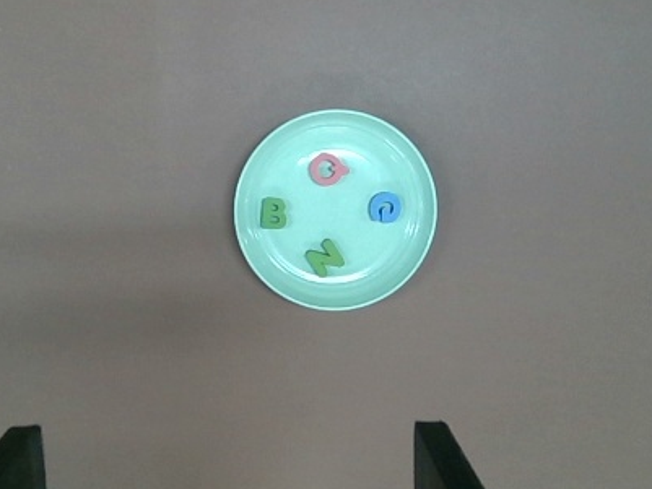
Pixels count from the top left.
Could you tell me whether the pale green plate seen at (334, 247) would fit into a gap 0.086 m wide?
No.

